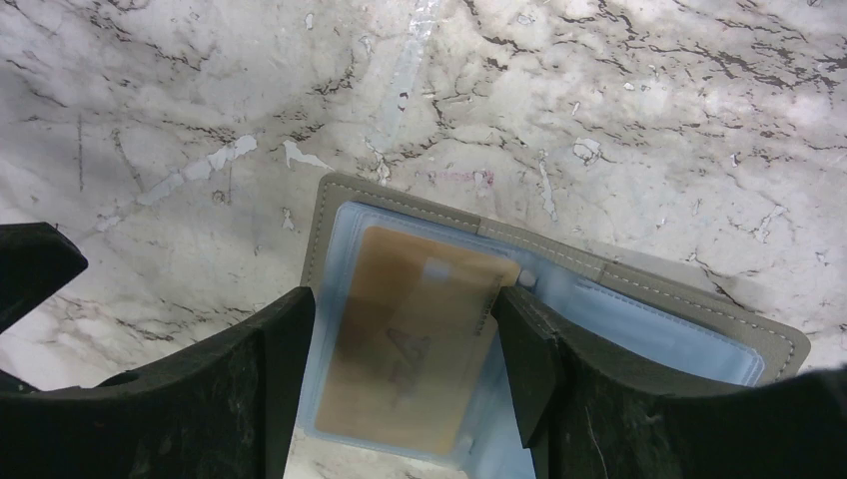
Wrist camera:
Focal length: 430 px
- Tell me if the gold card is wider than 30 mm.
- yes
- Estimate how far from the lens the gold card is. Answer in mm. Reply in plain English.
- It's 153 mm away.
